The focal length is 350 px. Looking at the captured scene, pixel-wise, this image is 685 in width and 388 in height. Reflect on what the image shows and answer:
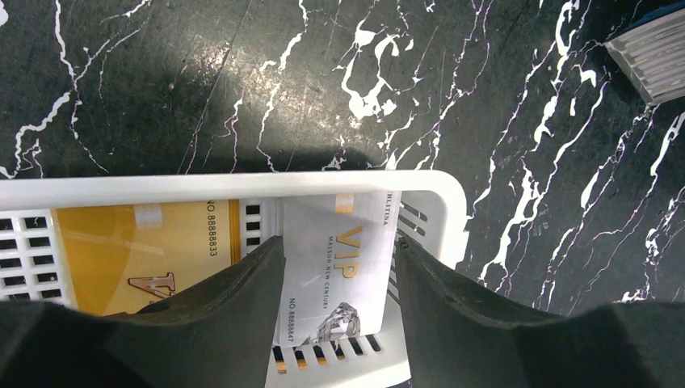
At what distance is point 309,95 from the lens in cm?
15.7

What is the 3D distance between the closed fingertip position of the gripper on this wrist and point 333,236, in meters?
0.007

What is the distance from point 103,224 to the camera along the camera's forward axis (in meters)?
0.119

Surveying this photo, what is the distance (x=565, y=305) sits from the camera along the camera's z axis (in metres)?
0.269

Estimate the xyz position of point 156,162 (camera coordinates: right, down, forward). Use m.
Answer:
(-0.076, -0.014, 0.142)

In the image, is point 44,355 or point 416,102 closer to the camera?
point 44,355

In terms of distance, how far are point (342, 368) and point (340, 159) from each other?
0.099m

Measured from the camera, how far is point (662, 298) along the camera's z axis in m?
0.322

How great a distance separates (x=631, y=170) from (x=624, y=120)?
0.041 meters

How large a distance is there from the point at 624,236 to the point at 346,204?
0.827 feet

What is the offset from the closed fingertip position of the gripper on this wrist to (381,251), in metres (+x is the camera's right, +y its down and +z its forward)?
(0.020, 0.007, 0.020)

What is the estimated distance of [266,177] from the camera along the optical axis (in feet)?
0.371

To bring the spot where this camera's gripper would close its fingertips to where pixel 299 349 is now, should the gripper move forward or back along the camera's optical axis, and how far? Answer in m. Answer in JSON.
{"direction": "forward", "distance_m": 0.020}

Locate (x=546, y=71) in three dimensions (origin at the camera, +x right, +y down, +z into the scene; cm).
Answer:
(11.8, -7.3, 20.2)

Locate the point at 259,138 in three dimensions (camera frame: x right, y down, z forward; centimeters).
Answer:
(-3.7, -2.6, 15.4)

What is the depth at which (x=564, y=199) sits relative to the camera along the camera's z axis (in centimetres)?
23.7

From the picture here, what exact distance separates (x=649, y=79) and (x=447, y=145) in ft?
0.440

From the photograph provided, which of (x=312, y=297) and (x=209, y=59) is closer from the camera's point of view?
(x=209, y=59)

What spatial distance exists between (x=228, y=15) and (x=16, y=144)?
0.295 feet

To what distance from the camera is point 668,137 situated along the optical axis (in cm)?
26.1

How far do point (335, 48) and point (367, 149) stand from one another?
4.9 centimetres

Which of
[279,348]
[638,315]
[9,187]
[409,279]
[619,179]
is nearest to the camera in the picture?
[638,315]

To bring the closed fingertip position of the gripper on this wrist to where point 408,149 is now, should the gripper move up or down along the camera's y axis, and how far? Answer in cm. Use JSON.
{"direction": "up", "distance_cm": 4.4}

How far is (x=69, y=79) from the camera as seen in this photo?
12.5cm

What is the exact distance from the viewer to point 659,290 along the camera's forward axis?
12.40 inches

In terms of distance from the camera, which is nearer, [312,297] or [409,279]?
[409,279]

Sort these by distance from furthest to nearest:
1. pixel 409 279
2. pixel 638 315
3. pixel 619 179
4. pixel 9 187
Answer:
pixel 619 179, pixel 409 279, pixel 9 187, pixel 638 315
